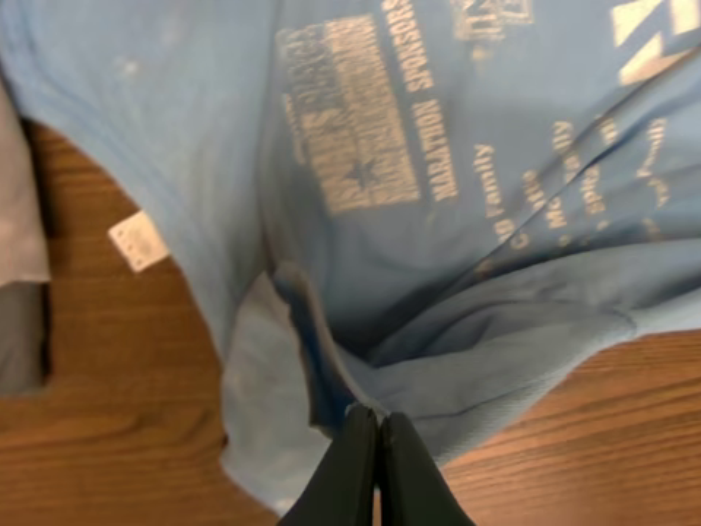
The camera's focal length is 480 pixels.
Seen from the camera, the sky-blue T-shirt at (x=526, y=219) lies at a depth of 24.3 centimetres.
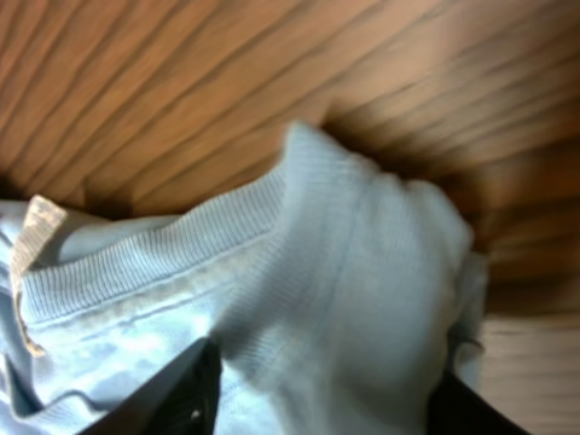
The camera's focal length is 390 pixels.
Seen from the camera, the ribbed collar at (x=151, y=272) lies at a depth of 12.1 centimetres.
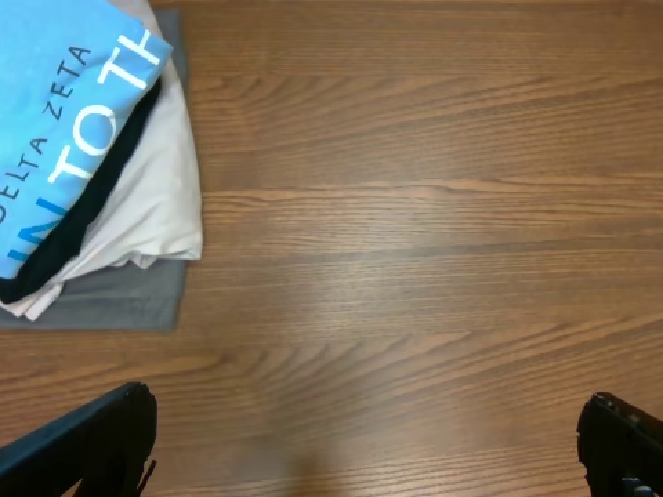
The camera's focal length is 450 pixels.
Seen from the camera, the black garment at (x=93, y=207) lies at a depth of 39.3 centimetres.
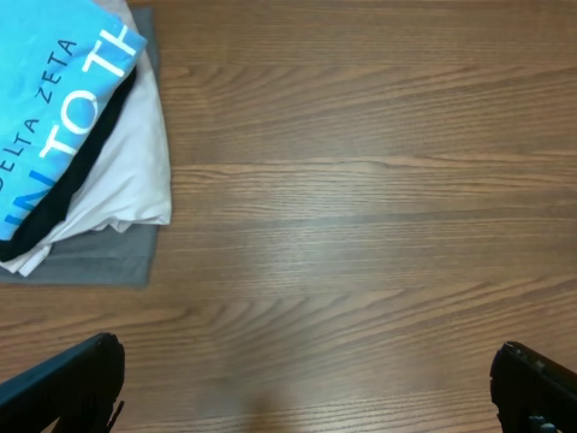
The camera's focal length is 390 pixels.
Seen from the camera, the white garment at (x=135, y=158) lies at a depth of 40.4 centimetres.
